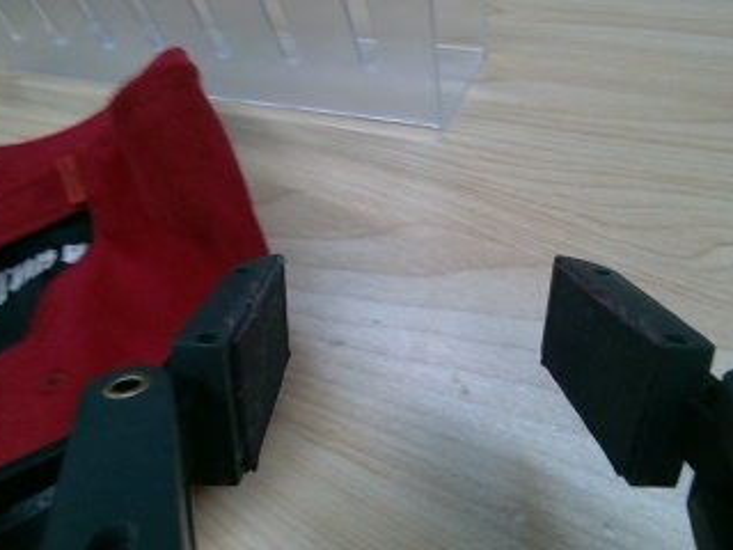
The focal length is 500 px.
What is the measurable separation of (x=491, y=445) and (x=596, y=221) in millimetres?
88

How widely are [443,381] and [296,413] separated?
45 millimetres

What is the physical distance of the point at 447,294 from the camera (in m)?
0.165

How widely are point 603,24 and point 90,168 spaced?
0.796ft

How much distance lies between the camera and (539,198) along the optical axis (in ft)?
0.595

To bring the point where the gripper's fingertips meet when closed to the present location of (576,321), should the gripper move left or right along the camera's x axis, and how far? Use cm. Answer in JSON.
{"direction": "right", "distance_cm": 2.8}

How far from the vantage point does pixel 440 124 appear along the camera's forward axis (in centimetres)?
21.2

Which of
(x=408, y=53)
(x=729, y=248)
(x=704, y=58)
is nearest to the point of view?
(x=729, y=248)

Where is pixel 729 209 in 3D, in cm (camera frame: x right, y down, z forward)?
(12.2, -2.2, 16.4)

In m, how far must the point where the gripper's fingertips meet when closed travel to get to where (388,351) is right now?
0.048

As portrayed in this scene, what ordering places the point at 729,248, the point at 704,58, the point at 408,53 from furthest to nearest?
1. the point at 704,58
2. the point at 408,53
3. the point at 729,248

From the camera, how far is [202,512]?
0.137m

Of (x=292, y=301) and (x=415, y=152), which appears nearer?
(x=292, y=301)

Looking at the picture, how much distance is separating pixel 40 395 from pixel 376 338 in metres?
0.109

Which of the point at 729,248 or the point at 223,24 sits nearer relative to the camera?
the point at 729,248

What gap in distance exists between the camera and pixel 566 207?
0.177 m

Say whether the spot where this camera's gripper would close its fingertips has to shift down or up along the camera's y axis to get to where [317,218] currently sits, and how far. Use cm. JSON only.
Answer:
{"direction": "up", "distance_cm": 2.8}

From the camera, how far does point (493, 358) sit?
14.8 cm

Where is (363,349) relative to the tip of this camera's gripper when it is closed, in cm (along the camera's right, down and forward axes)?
(-1.2, 1.7, 4.6)

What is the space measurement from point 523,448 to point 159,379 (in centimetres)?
10.0

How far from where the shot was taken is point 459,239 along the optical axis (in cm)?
17.7

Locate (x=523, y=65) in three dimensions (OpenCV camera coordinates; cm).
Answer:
(7.4, -9.9, 23.3)

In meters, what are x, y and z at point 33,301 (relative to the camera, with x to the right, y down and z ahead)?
(-0.123, 0.010, 0.185)

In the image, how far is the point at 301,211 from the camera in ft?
0.656

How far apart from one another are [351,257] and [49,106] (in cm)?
23.1

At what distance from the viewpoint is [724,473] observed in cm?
6.3
